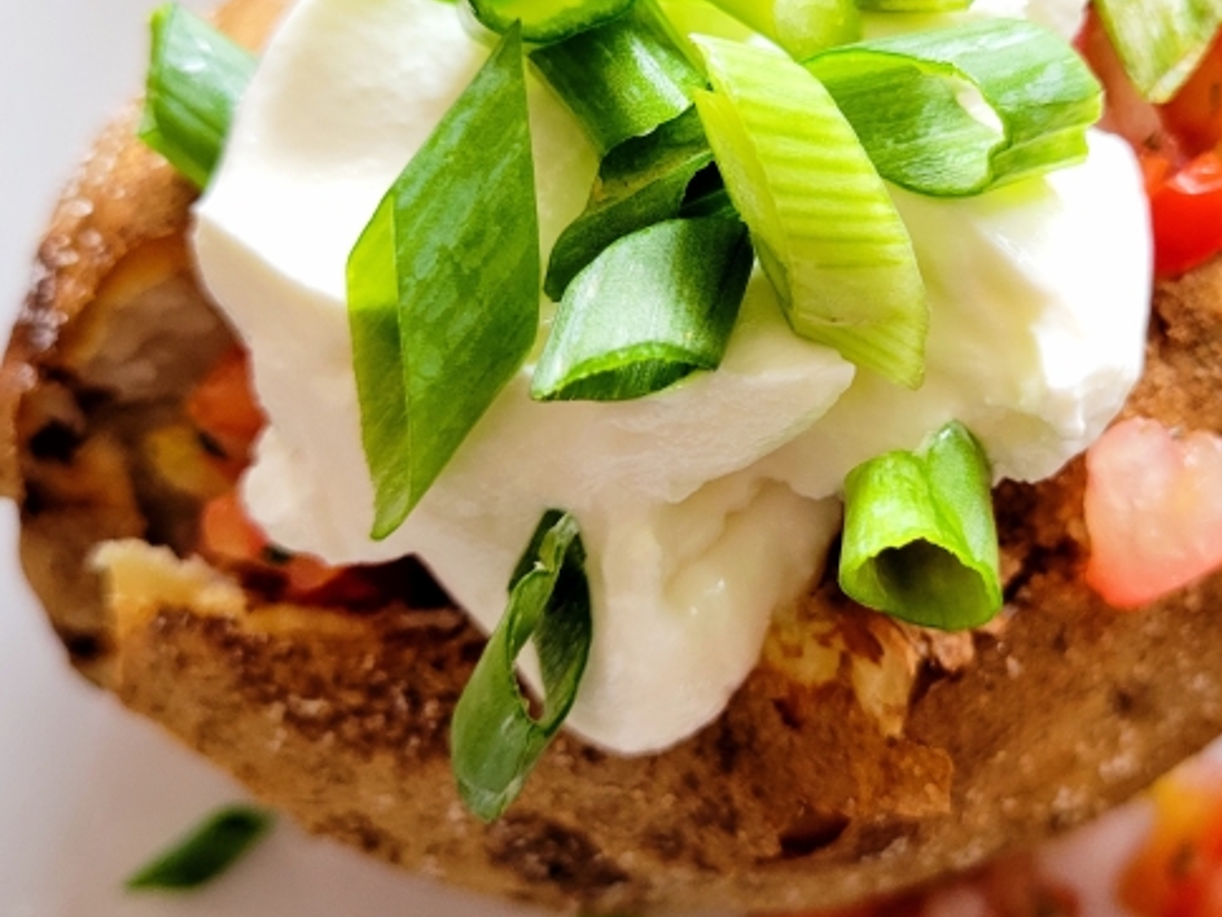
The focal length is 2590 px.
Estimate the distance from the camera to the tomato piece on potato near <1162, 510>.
Roughly 6.5 inches.
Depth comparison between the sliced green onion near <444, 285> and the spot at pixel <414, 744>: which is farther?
The spot at pixel <414, 744>.
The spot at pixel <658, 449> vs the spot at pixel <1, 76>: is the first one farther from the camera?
No.
